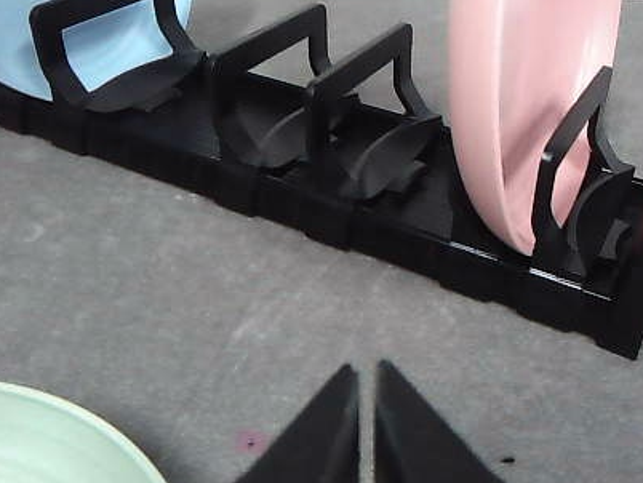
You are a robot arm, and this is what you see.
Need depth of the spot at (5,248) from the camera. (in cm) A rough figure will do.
35 cm
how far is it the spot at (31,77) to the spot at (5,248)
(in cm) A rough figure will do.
12 cm
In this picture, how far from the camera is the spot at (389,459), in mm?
94 mm
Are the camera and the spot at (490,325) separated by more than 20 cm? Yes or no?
yes
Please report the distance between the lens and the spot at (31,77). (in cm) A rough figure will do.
41 cm
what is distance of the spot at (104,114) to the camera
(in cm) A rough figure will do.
42 cm
